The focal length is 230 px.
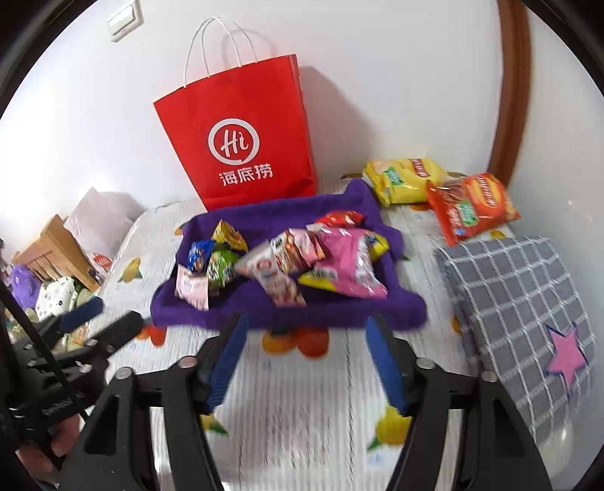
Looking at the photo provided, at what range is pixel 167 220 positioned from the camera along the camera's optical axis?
48.8cm

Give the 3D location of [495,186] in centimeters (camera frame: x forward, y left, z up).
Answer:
(30.8, -34.8, 13.1)

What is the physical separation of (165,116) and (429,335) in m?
0.50

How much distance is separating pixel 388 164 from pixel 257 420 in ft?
1.48

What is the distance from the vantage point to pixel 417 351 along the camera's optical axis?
23.9 centimetres

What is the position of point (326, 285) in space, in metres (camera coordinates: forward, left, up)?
(0.274, -0.023, -0.033)

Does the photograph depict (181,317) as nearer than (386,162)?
Yes

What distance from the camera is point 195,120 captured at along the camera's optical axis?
28.3cm

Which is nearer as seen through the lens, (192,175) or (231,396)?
(231,396)

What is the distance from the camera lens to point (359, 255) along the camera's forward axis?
0.871 ft

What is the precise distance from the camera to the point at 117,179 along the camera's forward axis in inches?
18.36

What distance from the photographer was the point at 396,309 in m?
0.25

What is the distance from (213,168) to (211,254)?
154mm

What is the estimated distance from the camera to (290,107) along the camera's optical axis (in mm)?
282

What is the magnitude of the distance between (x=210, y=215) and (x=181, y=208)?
174mm

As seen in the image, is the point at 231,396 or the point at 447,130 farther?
the point at 447,130

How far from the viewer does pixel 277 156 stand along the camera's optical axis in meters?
0.34

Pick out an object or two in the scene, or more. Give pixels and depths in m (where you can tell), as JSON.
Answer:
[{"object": "grey checked cushion", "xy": [521, 302]}, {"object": "red paper bag", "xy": [245, 132], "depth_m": 0.308}, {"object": "big pink bag", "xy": [347, 261], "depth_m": 0.269}, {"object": "purple towel", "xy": [340, 314], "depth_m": 0.258}]
